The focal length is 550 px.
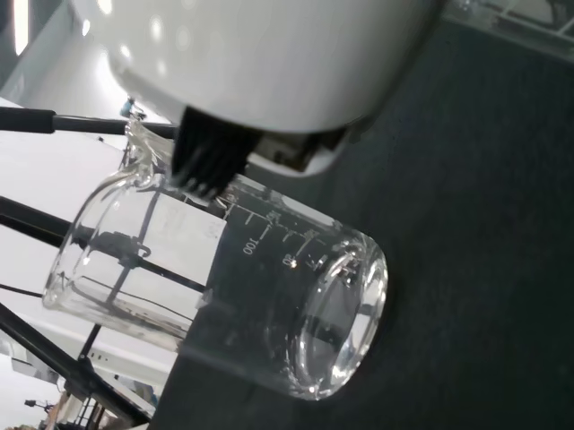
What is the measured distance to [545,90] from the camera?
15.3cm

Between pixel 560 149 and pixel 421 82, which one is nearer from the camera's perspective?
pixel 560 149

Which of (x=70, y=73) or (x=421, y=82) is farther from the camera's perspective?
(x=70, y=73)

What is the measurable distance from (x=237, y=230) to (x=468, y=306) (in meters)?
0.07

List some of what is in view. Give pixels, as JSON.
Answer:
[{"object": "beaker", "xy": [223, 286]}]

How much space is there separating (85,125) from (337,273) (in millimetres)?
564

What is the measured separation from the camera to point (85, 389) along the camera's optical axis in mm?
594

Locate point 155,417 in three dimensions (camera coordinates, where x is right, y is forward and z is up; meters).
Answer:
(-0.109, 0.449, -0.165)

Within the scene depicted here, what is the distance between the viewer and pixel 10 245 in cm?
229.8

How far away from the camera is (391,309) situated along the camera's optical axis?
17.6cm

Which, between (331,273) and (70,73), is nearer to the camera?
(331,273)

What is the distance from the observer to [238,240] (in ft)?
0.58

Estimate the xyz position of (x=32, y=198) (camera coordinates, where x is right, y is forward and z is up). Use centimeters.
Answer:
(-118.1, 254.7, 8.1)

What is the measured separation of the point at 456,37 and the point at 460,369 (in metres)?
0.15

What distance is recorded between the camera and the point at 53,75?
469.1 cm

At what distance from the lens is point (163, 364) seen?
2.81 meters

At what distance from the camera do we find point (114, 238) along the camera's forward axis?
0.16 m

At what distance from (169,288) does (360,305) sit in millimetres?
63
